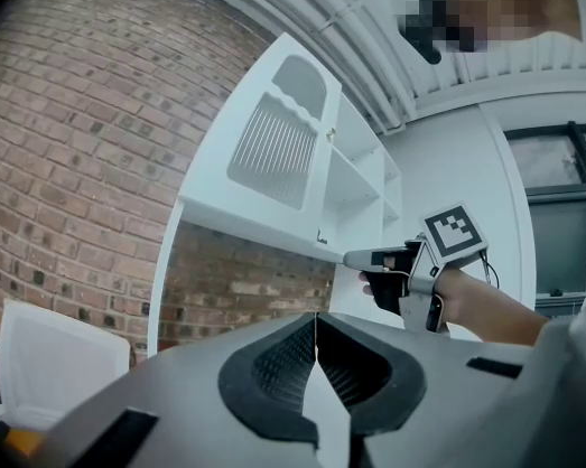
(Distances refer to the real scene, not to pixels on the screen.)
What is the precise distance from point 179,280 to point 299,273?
0.499 metres

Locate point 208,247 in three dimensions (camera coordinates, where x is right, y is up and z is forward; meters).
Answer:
(-0.283, -0.047, 0.549)

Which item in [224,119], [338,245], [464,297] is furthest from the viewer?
[338,245]

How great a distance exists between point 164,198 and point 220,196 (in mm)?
343

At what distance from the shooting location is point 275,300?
2.309 ft

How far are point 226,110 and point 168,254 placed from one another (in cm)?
27.4

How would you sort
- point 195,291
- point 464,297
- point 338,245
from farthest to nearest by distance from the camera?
point 338,245 > point 195,291 > point 464,297

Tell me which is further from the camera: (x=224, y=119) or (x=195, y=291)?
(x=195, y=291)

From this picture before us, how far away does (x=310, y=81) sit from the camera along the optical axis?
439 mm

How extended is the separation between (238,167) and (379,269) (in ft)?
0.958

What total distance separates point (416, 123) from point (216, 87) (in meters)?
1.735

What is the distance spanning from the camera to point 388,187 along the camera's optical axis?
0.970 meters

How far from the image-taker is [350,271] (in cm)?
75.3

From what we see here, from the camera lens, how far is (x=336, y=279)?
80.3 centimetres

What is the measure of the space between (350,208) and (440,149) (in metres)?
1.109

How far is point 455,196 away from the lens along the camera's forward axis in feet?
2.834

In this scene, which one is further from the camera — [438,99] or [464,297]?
[438,99]

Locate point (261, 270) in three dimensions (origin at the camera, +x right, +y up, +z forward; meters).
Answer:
(-0.126, -0.145, 0.670)

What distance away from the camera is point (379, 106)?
1.091 m

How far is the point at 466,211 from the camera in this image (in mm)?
135

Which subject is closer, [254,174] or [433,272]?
[433,272]

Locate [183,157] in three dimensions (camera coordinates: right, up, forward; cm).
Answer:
(-37.3, 25.3, 49.8)

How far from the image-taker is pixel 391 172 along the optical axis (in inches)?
36.91
